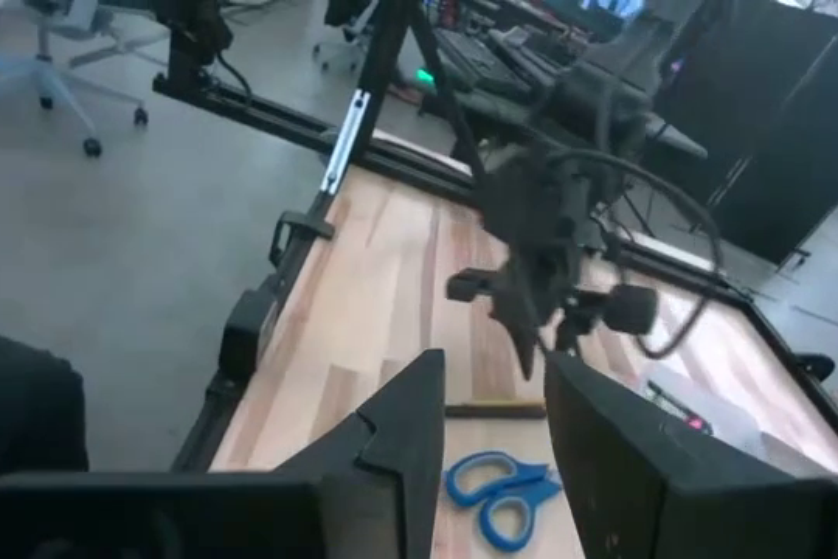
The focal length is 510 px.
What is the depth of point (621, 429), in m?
0.070
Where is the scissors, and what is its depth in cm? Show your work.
Pixel: (525, 488)
Edges: (475, 454), (534, 522)
Size in the image = sqrt((534 - 475)^2 + (522 - 454)^2) = 90 px
True size ≈ 6.6 cm
Distance = focal length * true size / size in the image = 510 * 6.6 / 90 = 37.4 cm
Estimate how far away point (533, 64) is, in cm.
128.8
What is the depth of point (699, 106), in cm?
444.1
